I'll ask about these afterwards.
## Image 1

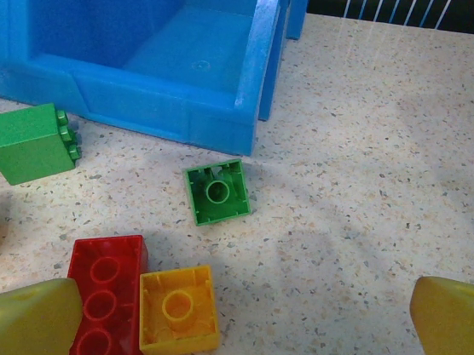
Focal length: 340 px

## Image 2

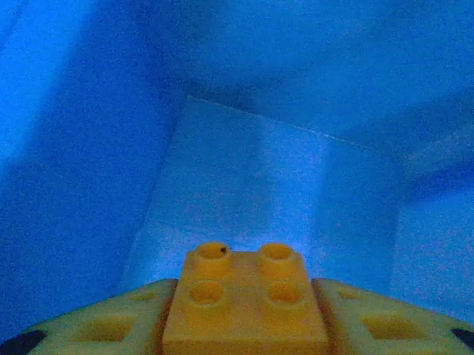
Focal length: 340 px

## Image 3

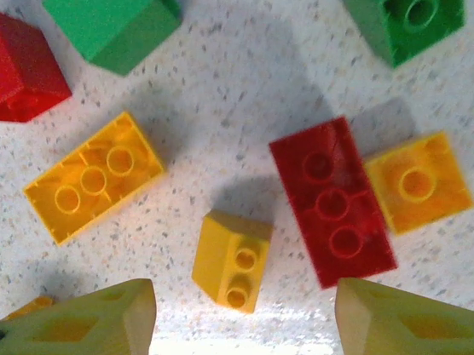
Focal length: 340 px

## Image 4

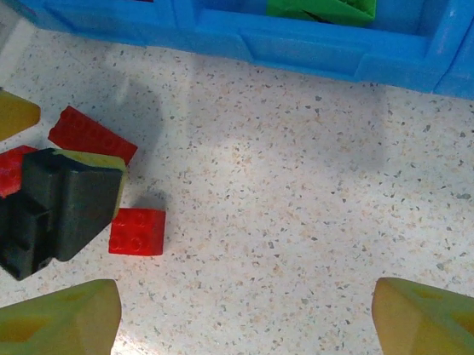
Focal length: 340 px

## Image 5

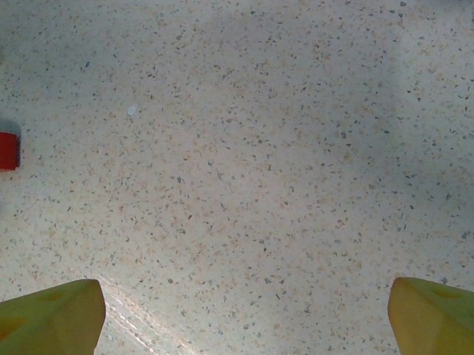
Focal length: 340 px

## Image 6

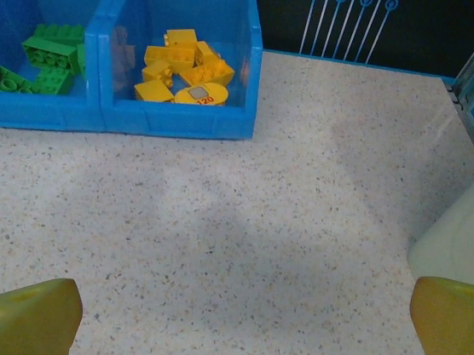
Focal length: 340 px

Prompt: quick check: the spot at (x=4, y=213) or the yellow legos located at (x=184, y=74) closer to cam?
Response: the spot at (x=4, y=213)

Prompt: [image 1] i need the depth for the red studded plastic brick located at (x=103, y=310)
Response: 144 millimetres

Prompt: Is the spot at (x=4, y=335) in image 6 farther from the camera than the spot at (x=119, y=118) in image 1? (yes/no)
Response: no

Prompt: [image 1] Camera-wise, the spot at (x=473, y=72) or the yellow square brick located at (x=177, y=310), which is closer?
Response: the yellow square brick located at (x=177, y=310)

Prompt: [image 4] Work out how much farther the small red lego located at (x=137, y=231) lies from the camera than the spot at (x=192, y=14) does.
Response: 32 millimetres

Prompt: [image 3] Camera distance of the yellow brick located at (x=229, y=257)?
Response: 133 millimetres

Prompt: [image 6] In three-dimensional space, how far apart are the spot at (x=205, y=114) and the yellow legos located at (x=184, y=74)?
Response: 108 millimetres

